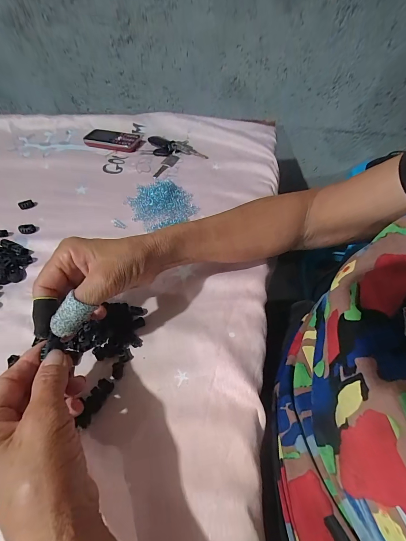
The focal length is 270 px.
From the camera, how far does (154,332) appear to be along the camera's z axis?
29.2 centimetres

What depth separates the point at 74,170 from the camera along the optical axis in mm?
503

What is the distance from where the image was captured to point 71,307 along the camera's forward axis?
8.70 inches

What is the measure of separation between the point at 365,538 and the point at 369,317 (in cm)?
14.1

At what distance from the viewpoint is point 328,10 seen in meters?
0.524

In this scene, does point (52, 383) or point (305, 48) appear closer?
point (52, 383)

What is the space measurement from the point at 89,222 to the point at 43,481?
0.345 m

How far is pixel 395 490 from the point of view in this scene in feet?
0.452

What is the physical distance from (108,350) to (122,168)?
0.357 metres

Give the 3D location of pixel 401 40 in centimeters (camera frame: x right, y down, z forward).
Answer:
(38.7, -44.8, 51.8)

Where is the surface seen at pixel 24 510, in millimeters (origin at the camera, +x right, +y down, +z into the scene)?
(-93, 125, 139)

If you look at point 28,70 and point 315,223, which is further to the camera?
point 28,70

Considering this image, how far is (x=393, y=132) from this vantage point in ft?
2.054

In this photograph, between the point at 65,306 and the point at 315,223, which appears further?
the point at 315,223

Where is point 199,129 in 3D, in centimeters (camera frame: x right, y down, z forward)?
(-0.8, -30.1, 56.9)

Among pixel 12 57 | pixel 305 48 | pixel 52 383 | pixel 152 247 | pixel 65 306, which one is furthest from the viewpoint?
pixel 12 57

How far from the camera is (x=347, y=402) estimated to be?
0.179m

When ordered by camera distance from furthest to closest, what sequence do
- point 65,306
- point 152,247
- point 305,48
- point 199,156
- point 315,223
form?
point 305,48
point 199,156
point 315,223
point 152,247
point 65,306

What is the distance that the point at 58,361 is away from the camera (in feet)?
0.703

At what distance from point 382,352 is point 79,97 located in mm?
973

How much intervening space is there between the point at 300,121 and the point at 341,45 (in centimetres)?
16.0

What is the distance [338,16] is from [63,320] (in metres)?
0.733

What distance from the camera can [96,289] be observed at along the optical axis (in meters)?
0.226
